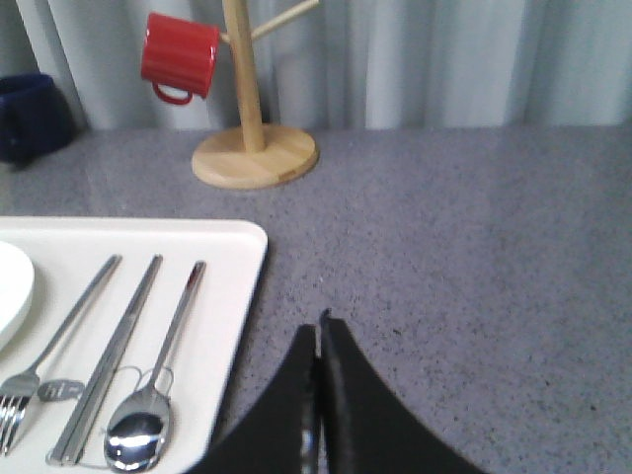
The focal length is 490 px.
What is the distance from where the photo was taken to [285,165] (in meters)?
0.545

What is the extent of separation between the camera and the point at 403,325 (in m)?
0.355

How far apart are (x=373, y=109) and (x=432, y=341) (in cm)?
37.0

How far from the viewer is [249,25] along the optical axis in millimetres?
503

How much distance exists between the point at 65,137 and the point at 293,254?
395 millimetres

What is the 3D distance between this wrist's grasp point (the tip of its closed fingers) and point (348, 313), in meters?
0.255

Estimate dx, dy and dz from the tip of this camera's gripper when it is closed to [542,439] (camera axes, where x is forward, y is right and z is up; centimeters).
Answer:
(16.1, 12.7, -8.9)

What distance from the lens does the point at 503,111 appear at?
2.028ft

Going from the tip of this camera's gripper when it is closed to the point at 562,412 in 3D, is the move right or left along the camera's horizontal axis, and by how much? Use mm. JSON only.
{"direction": "right", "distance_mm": 145}

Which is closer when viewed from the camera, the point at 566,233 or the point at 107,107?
the point at 566,233

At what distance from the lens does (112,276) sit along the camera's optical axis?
1.360 feet

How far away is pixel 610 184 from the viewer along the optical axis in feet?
1.651

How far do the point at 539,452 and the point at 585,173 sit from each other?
35.0 cm

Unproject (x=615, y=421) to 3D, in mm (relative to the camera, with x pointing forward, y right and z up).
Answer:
(285, 176, -114)

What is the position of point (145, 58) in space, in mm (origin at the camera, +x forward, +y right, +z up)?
(471, -161, 160)

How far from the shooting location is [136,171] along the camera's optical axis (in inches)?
22.42

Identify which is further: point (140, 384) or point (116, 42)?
point (116, 42)

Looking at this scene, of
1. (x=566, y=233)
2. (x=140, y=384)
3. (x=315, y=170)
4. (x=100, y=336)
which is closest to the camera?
(x=140, y=384)

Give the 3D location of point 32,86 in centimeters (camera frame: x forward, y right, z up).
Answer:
(62.5, -35.8, 17.7)

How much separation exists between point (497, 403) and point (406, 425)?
0.851 feet

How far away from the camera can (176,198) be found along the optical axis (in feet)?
1.692

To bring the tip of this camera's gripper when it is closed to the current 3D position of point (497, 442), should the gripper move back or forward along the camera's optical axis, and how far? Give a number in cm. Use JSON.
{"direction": "forward", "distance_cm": 16.1}

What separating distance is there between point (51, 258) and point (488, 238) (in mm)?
391

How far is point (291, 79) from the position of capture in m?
0.619

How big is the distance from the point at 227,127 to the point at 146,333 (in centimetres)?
37.4

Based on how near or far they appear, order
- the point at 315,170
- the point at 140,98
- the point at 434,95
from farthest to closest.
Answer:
the point at 140,98
the point at 434,95
the point at 315,170

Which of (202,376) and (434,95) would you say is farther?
(434,95)
